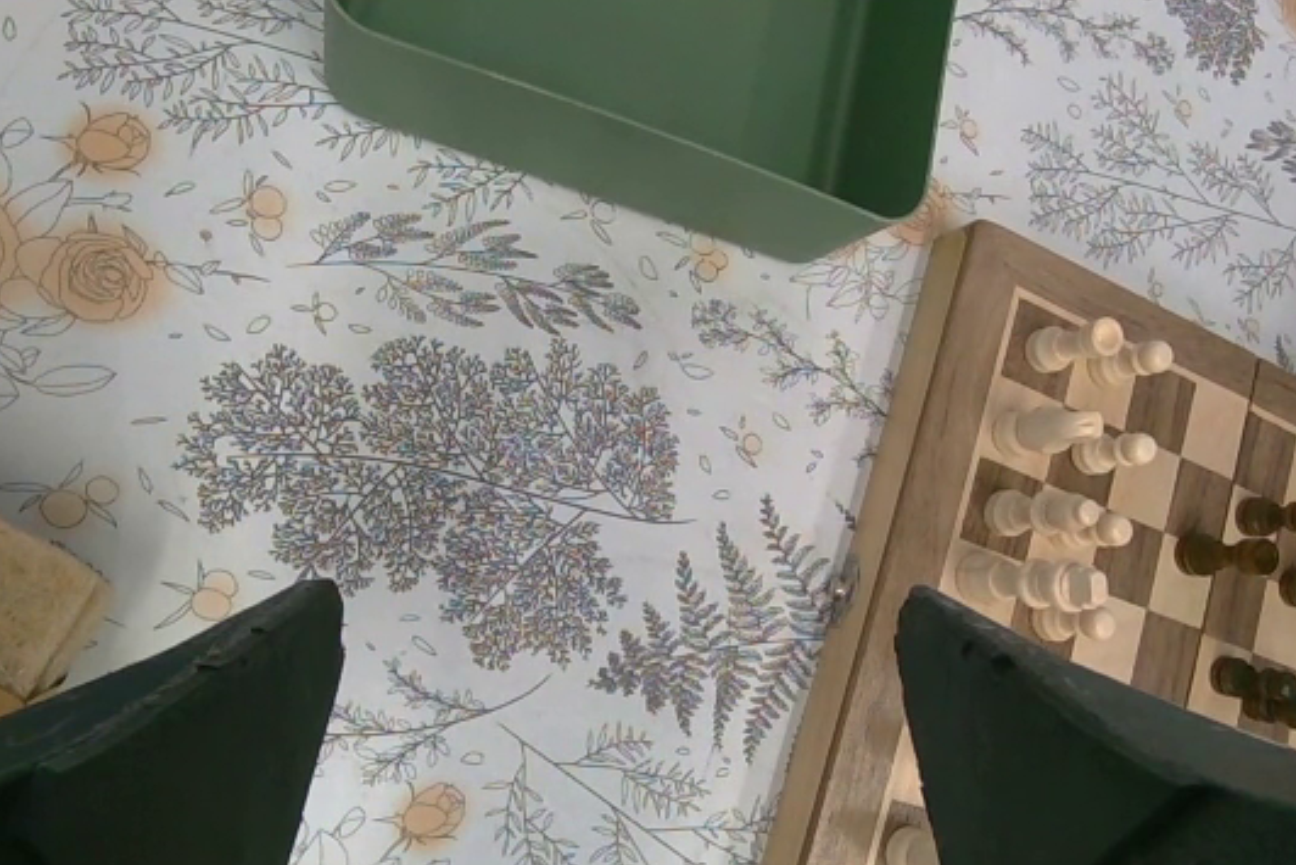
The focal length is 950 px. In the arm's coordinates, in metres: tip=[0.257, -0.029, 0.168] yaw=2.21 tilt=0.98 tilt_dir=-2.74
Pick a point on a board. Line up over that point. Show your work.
Board: pixel (1241, 432)
Going straight down, the gripper lands at: (452, 575)
Offset right in the picture ≈ 0.307 m
Offset up in the picture ≈ 0.057 m
Picture right, in the arm's axes = (cos(yaw), sin(yaw)) = (cos(2.21), sin(2.21)) = (-0.597, 0.803)
Picture up, in the arm's axes = (-sin(yaw), cos(yaw)) = (-0.803, -0.597)
Move = offset right * picture right + offset up * picture up = 0.307 * (-0.597, 0.803) + 0.057 * (-0.803, -0.597) = (-0.229, 0.212) m
New position = tip + move = (0.257, -0.029) + (-0.229, 0.212) = (0.028, 0.183) m
Length of the move = sqrt((-0.229)^2 + 0.212^2) = 0.312 m
Already lined up (within 0.02 m)? 0.312 >= 0.02, so no
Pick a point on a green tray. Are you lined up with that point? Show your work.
Green tray: pixel (714, 57)
Going straight down, the gripper lands at: (452, 575)
Offset right in the picture ≈ 0.087 m
Offset up in the picture ≈ 0.182 m
Picture right, in the arm's axes = (cos(yaw), sin(yaw)) = (cos(2.21), sin(2.21)) = (-0.597, 0.803)
Picture up, in the arm's axes = (-sin(yaw), cos(yaw)) = (-0.803, -0.597)
Move = offset right * picture right + offset up * picture up = 0.087 * (-0.597, 0.803) + 0.182 * (-0.803, -0.597) = (-0.198, -0.039) m
New position = tip + move = (0.257, -0.029) + (-0.198, -0.039) = (0.059, -0.068) m
Length of the move = sqrt((-0.198)^2 + (-0.039)^2) = 0.202 m
Lined up (within 0.02 m)? 0.202 >= 0.02, so no
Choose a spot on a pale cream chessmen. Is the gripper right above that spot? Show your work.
Pale cream chessmen: pixel (1056, 349)
Going straight down, the gripper lands at: (452, 575)
Offset right in the picture ≈ 0.205 m
Offset up in the picture ≈ 0.081 m
Picture right, in the arm's axes = (cos(yaw), sin(yaw)) = (cos(2.21), sin(2.21)) = (-0.597, 0.803)
Picture up, in the arm's axes = (-sin(yaw), cos(yaw)) = (-0.803, -0.597)
Move = offset right * picture right + offset up * picture up = 0.205 * (-0.597, 0.803) + 0.081 * (-0.803, -0.597) = (-0.187, 0.116) m
New position = tip + move = (0.257, -0.029) + (-0.187, 0.116) = (0.070, 0.087) m
Length of the move = sqrt((-0.187)^2 + 0.116^2) = 0.220 m
Lined up (within 0.02 m)? 0.220 >= 0.02, so no
